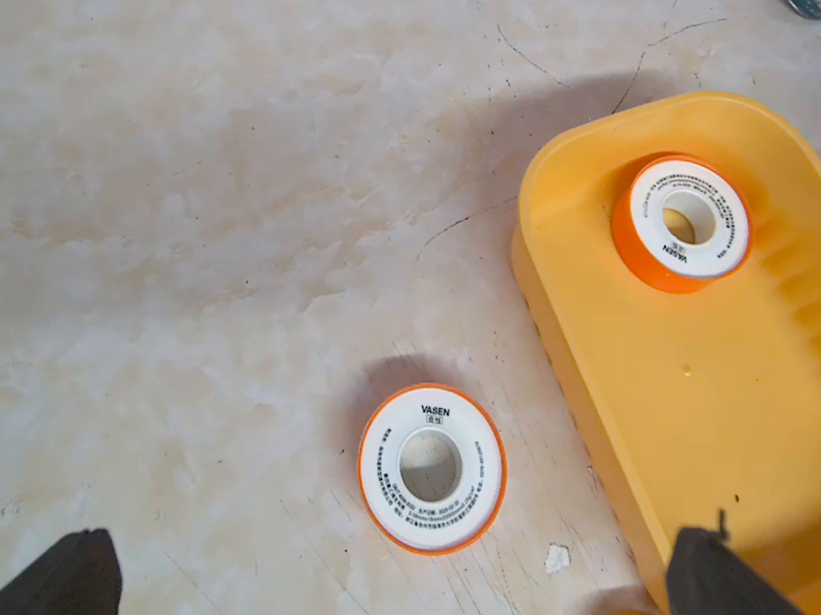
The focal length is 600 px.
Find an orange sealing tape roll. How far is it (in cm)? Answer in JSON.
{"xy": [682, 220], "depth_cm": 34.7}
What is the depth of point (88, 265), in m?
0.332
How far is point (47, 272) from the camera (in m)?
0.331
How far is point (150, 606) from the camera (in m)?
0.275
